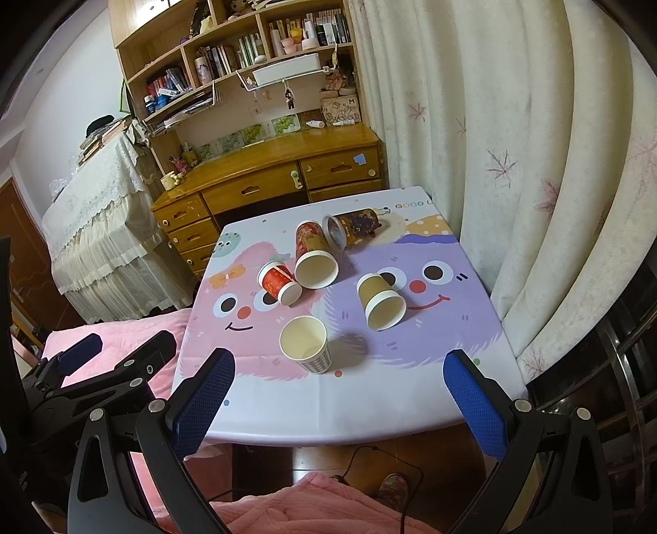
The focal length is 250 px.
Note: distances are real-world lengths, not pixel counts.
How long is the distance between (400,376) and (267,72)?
1.733 metres

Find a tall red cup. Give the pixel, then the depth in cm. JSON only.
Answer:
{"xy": [314, 256], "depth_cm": 60.3}

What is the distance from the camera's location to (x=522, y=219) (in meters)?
0.352

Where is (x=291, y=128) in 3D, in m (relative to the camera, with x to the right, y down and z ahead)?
(-0.364, -1.272, 1.790)

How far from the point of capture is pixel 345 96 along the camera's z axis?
151.8 cm

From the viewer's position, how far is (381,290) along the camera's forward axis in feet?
1.788

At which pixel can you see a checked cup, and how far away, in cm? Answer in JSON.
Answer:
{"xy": [305, 343], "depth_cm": 50.9}

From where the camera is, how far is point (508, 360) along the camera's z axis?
17.34 inches

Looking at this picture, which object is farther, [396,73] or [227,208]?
[227,208]

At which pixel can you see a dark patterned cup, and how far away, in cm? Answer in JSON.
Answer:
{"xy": [351, 229], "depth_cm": 70.9}

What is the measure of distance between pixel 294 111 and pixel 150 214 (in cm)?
139.7

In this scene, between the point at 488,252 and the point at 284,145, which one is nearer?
the point at 488,252

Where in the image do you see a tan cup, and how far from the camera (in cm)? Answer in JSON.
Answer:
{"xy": [380, 302], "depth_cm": 52.7}

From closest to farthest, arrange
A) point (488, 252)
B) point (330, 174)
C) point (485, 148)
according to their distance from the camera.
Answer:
1. point (485, 148)
2. point (488, 252)
3. point (330, 174)

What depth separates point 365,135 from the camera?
137.1cm

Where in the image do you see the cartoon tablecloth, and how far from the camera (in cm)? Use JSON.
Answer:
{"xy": [369, 393], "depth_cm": 46.0}

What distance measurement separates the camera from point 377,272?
2.229 ft

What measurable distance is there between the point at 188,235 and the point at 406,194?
4.904ft

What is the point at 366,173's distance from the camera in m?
1.416

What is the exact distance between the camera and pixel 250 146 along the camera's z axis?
5.756 feet

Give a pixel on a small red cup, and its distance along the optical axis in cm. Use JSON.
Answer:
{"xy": [278, 283], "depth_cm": 62.0}

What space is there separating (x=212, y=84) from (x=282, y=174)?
34.56 inches

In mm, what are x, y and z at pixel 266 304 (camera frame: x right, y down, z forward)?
(-184, 61, 655)
